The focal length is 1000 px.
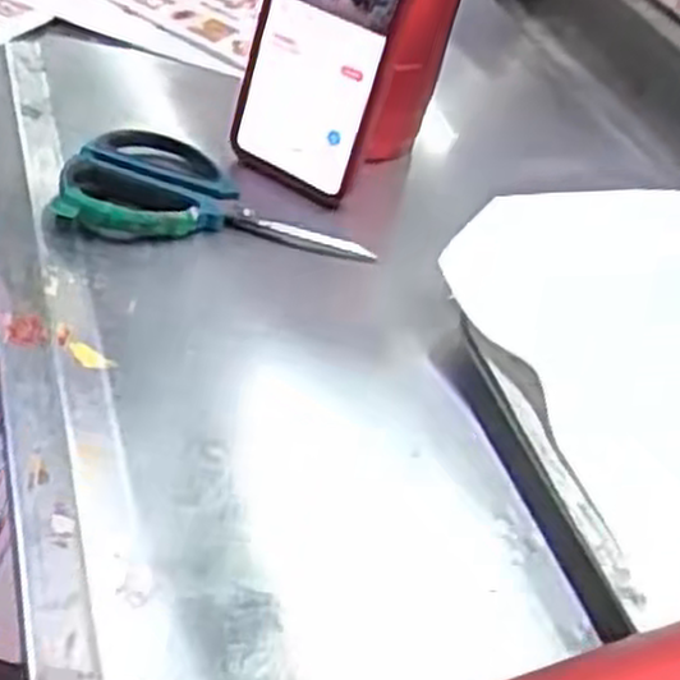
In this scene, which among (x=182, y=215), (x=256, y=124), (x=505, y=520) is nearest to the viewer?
(x=505, y=520)

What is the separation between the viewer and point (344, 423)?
424mm

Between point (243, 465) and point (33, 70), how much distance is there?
0.351m

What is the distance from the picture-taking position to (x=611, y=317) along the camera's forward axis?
20.59 inches

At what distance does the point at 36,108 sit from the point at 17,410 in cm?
24.6

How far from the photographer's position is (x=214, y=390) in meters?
0.431

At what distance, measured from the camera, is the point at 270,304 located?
1.583ft

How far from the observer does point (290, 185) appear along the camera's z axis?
22.16 inches

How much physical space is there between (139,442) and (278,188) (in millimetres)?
209

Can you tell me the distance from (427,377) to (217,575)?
14.2cm

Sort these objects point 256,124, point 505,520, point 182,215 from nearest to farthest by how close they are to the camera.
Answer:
point 505,520, point 182,215, point 256,124

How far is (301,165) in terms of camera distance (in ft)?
1.835

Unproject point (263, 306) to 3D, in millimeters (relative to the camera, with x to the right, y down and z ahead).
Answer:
(-37, -16, 482)

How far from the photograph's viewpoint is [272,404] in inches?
16.79

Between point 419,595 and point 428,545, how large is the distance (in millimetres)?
20

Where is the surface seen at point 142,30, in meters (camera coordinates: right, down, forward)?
(-0.139, -0.217, 0.693)

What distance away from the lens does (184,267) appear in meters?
0.494

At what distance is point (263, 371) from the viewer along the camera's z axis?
0.445 metres

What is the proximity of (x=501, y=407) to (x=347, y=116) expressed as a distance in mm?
191

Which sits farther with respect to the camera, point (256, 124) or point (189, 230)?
point (256, 124)

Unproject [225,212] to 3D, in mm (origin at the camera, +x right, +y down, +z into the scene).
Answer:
(-61, -67, 523)

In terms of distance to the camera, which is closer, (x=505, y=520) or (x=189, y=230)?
(x=505, y=520)

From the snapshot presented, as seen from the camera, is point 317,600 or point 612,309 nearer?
point 317,600
